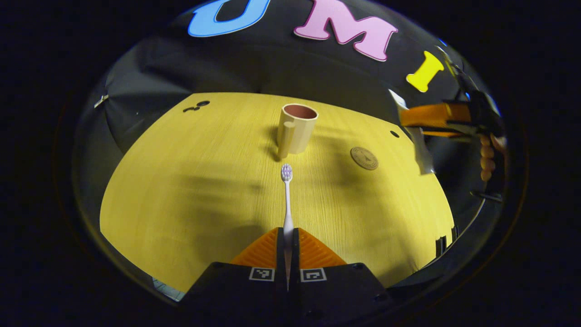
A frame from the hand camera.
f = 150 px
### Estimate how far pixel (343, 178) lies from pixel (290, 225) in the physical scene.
19.9 centimeters.

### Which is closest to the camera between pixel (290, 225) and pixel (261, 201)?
Pixel (290, 225).

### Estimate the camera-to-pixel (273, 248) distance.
9.7 centimeters.

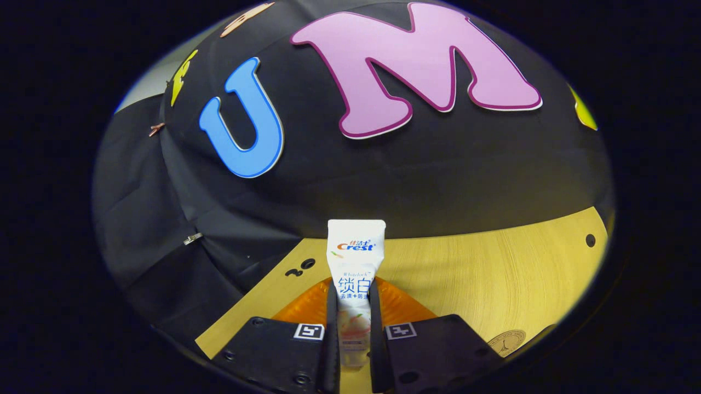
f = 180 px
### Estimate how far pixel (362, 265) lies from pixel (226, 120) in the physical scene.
50.0 centimeters.

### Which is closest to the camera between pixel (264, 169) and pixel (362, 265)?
Pixel (362, 265).

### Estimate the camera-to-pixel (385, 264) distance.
40.5 centimeters.

